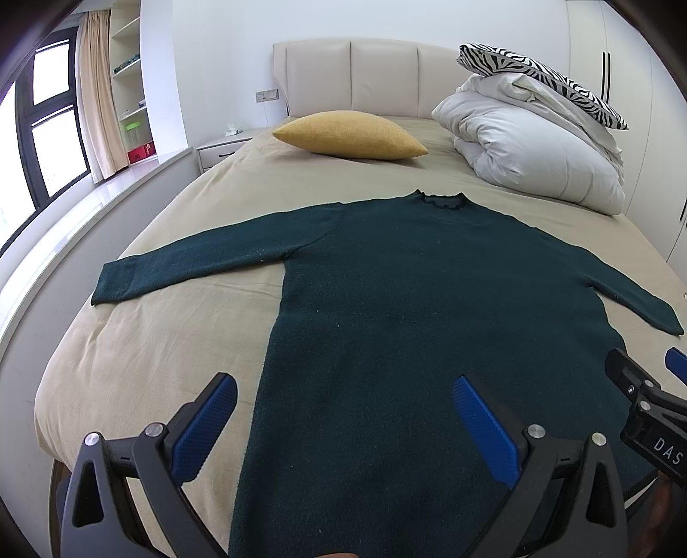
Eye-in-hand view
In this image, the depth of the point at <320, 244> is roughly 13 inches.
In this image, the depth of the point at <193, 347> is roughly 9 inches.
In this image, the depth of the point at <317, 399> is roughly 8 inches.
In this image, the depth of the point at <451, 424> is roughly 7 inches.
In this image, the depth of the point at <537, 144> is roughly 17 inches.
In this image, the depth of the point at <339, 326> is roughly 10 inches.
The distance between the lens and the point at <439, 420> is 7 inches.
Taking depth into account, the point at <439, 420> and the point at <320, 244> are 10 inches apart.
